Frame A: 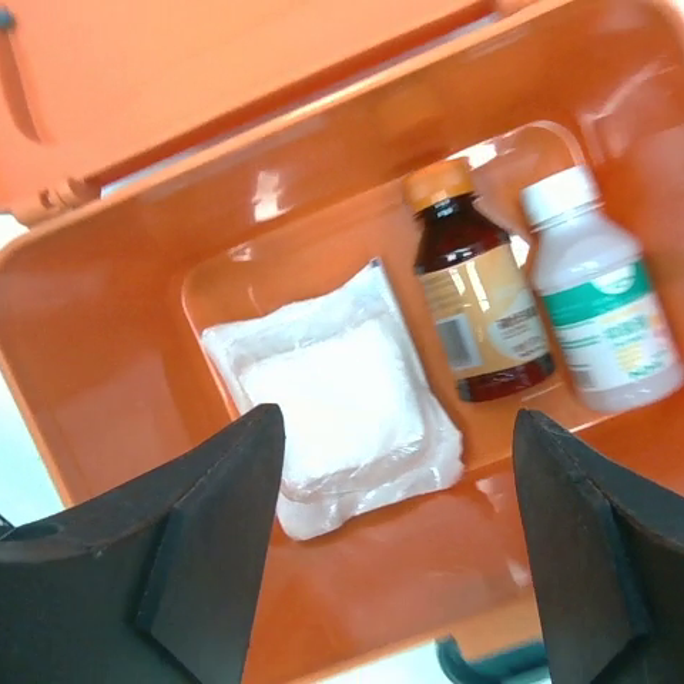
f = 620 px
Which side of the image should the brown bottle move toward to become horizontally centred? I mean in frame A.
left
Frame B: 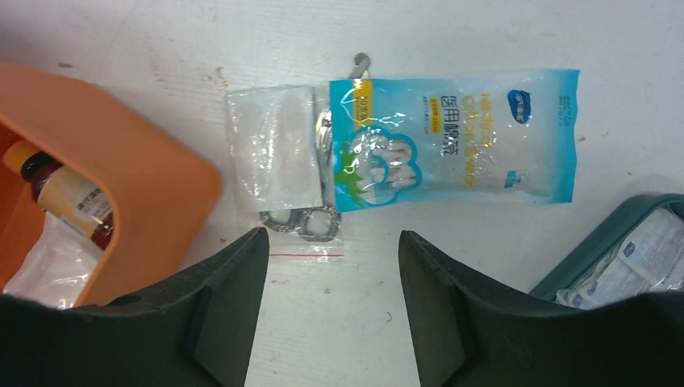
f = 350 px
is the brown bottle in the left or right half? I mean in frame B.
left
